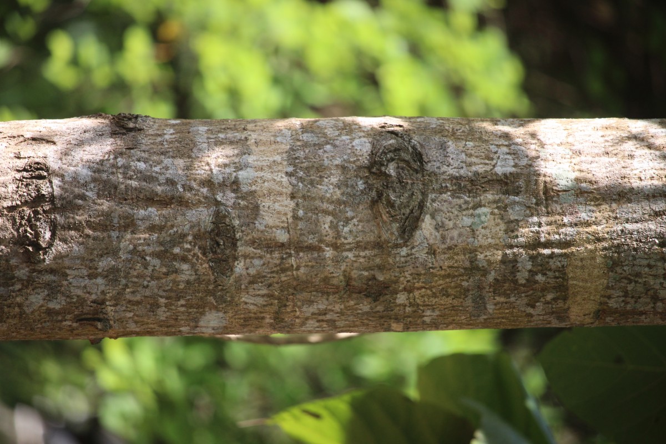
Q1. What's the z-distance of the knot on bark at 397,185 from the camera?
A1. 36.6 cm

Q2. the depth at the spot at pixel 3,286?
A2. 35.4 cm

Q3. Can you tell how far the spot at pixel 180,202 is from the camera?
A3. 36.4 cm

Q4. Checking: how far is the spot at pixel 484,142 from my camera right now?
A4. 38.4 cm

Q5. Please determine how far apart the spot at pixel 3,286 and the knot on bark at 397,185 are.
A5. 18.6 cm

